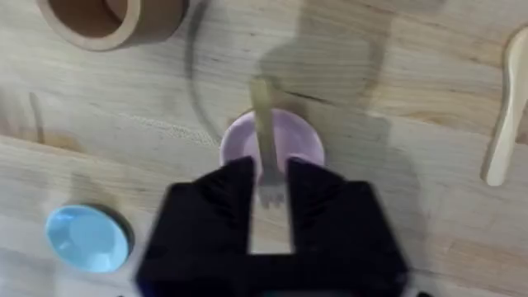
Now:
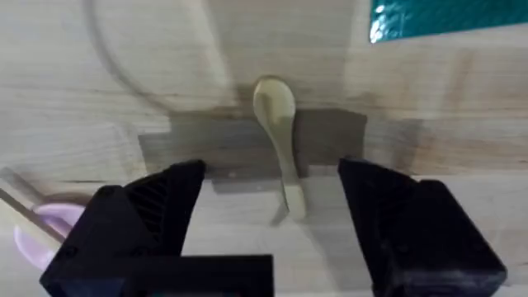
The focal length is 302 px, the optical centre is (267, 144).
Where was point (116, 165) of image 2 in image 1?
[343, 86]
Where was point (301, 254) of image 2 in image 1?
[468, 233]
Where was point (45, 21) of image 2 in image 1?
out of view
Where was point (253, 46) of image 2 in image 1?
out of view
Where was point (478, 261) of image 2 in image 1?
on the gripper
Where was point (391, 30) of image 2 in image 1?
out of view
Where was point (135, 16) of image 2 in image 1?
out of view
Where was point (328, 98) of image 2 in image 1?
out of view
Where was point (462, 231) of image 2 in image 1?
on the gripper
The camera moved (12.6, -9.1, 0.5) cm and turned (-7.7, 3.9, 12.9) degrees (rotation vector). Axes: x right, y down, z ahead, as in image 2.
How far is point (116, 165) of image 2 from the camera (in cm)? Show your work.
Same point in image 1: (343, 86)
Lens distortion: small
Without the rotation = (343, 86) rotated by (7.7, -3.9, -12.9) degrees = (304, 30)
Disparity in x = 304 - 116 = 188 px
Pixels from centre = 304 - 267 = 37 px
Depth = (focal length * move right - pixels from centre * move ahead) / disparity = (302 * 12.6 - 37 * 0.5) / 188 = (3805.2 - 18.5) / 188 = 3786.7 / 188 = 20.1 cm
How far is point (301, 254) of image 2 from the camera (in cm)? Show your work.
Same point in image 1: (468, 233)
Lens distortion: small
Without the rotation = (468, 233) rotated by (7.7, -3.9, -12.9) degrees = (445, 146)
Disparity in x = 445 - 301 = 144 px
Pixels from centre = 445 - 267 = 178 px
Depth = (focal length * move right - pixels from centre * move ahead) / disparity = (302 * 12.6 - 178 * 0.5) / 144 = (3805.2 - 89) / 144 = 3716.2 / 144 = 25.8 cm
